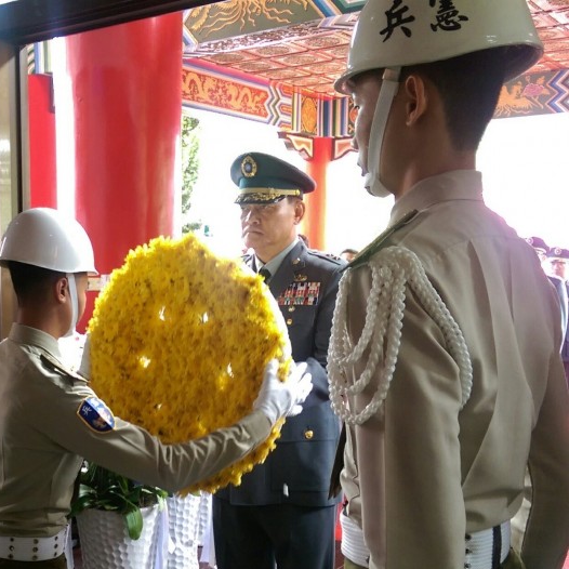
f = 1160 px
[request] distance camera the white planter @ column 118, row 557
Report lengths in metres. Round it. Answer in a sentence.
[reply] The depth is 4.4 m.
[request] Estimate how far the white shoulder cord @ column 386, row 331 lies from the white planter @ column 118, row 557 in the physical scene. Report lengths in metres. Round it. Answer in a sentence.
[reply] I get 2.6 m.
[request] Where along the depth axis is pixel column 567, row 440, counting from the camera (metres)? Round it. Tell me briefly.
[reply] 2.3 m, roughly.
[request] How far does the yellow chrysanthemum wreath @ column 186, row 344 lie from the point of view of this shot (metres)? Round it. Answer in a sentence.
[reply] It's 3.2 m away.
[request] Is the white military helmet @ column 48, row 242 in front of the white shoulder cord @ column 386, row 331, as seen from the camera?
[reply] No
